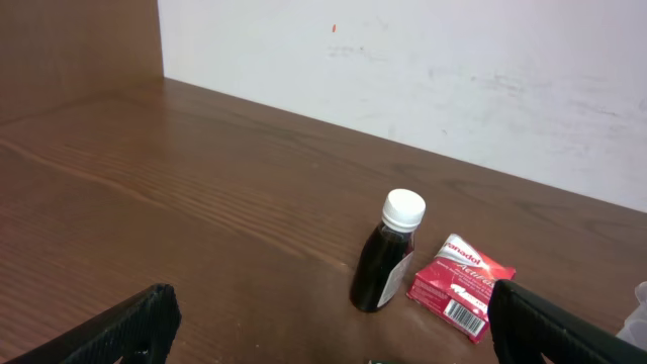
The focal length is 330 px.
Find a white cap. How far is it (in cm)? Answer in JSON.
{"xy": [402, 211], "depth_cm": 23.9}
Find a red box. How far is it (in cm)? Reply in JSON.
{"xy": [452, 286], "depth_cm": 28.6}
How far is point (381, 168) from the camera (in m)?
0.52
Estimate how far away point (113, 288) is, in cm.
27.0
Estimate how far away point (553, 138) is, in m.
0.53
